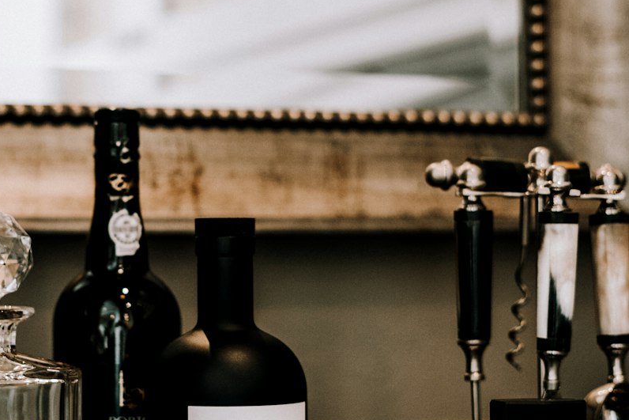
Seen from the camera, the bar tool stand seen at (552,346) lies at a depth of 1.4 m.
Pixel (370,406) and the bar tool stand seen at (552,346) are 0.2 m apart.
Between pixel (362,152) and pixel (170,410), the one closer to the camera is pixel (170,410).
For pixel (282,372) versus pixel (370,406), the deeper object is pixel (370,406).
The camera sees the black tool handle seen at (474,273) at a depth of 1.5 m.
Measured in 3D, the distance from the black tool handle seen at (474,273) to pixel (282,372) is 0.2 m.
